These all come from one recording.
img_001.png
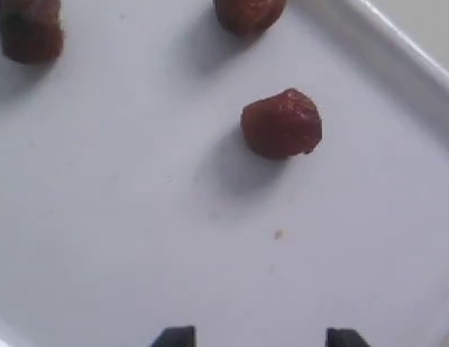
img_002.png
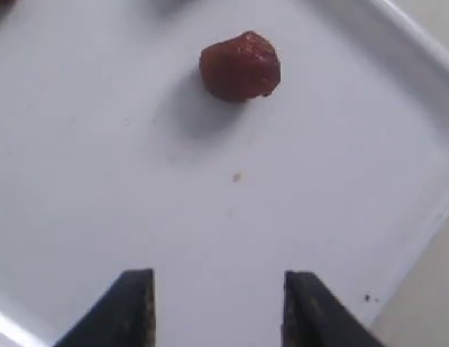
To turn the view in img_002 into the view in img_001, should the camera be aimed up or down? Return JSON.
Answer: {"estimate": "up"}
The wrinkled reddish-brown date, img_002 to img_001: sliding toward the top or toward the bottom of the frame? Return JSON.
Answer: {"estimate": "toward the bottom"}
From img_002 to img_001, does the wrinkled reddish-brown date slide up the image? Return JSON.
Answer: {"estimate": "no"}
